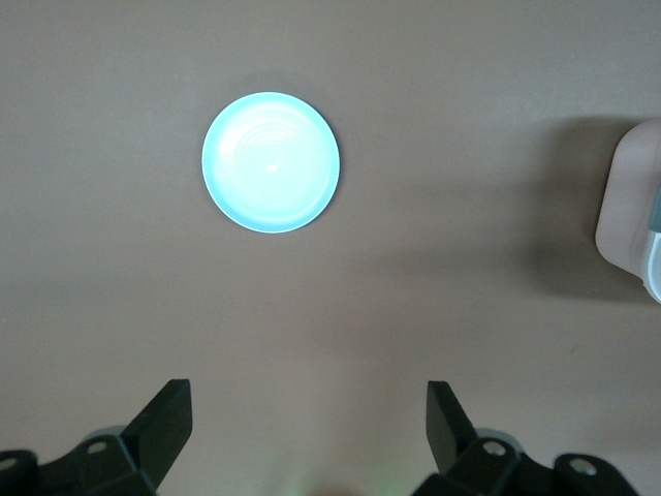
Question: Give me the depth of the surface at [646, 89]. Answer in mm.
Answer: 520 millimeters

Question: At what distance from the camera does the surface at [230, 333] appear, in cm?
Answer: 61.4 centimeters

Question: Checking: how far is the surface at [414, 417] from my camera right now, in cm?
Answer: 64.1 centimeters

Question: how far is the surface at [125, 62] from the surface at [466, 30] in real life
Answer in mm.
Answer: 448 millimeters

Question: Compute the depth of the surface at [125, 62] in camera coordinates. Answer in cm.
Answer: 52.7 centimeters

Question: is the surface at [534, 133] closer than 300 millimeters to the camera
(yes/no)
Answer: no

